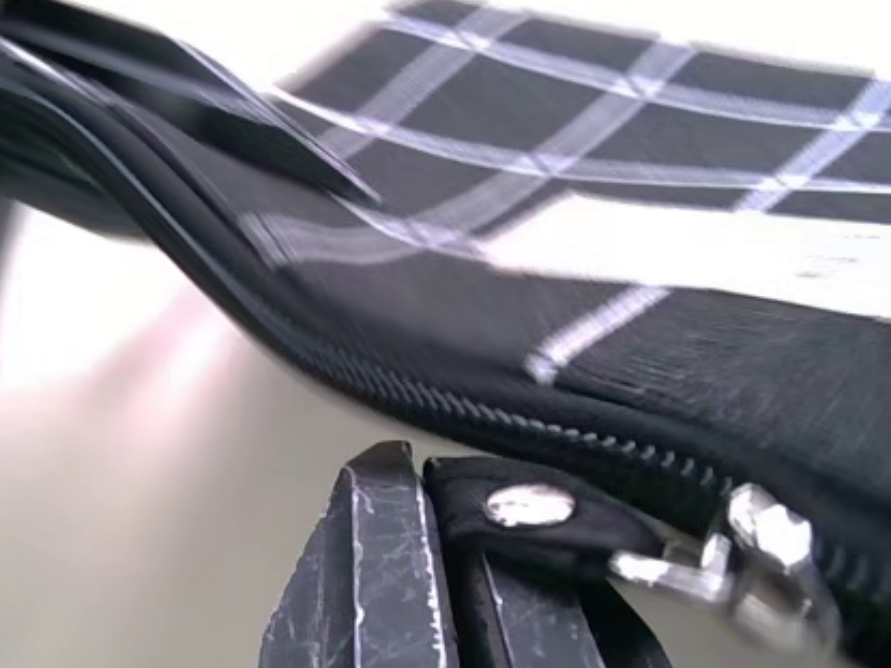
The object referred to as the black zipper pull strap is roughly 2.1 cm long.
